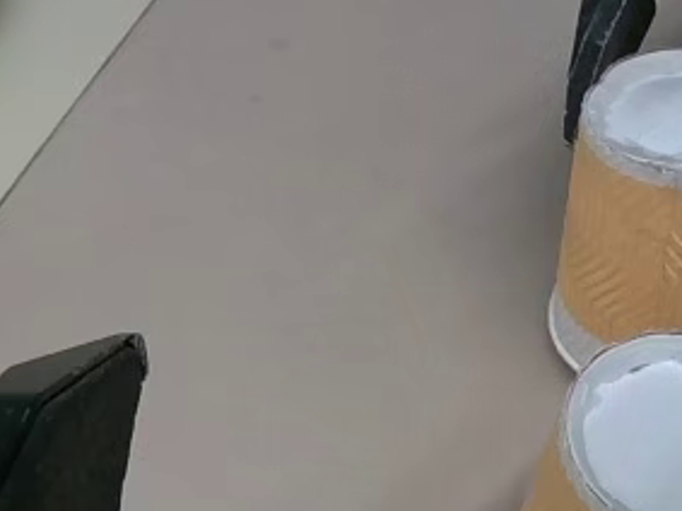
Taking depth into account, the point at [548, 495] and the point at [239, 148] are 23.2 cm apart.
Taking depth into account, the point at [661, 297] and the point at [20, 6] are 36.5 cm apart.
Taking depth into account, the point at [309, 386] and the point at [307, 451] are 2.5 cm apart.
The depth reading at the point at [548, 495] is 20.9 cm.
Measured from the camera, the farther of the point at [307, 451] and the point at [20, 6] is the point at [20, 6].
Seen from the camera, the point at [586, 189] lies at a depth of 26.1 cm.
